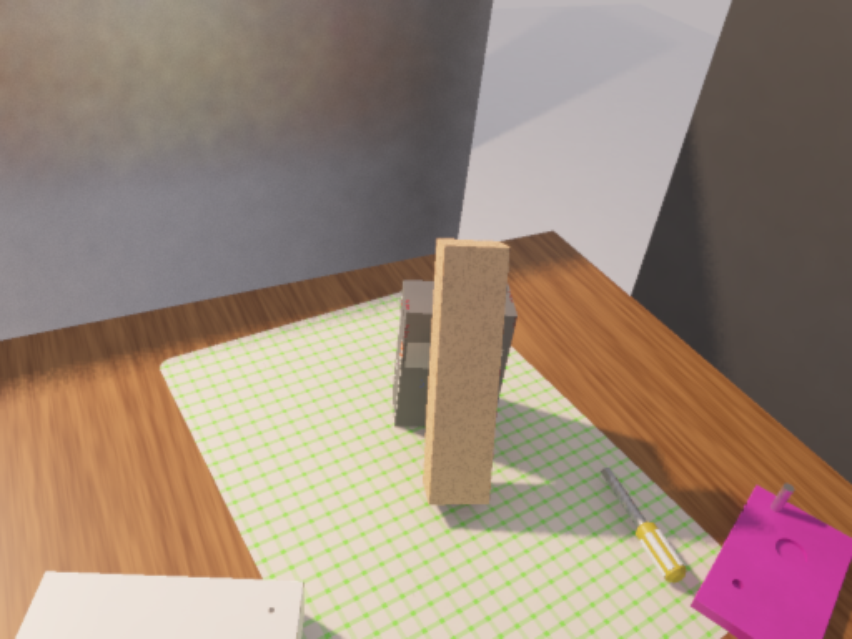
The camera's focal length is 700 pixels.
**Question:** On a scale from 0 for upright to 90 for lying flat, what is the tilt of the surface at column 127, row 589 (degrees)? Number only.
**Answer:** 90

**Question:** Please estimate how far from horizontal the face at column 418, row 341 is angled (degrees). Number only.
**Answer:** 90

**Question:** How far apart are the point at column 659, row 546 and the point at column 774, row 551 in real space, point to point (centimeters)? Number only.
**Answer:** 9.4

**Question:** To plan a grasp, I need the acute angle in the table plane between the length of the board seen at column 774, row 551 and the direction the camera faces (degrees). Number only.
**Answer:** 35

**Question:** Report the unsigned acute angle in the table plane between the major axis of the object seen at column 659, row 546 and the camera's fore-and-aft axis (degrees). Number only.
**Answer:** 24

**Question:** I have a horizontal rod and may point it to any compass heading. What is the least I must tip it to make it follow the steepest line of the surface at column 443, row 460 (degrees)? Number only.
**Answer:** 65

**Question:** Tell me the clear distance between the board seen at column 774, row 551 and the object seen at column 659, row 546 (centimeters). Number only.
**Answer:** 1.2

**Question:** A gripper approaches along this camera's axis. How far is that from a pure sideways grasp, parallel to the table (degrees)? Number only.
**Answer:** 38

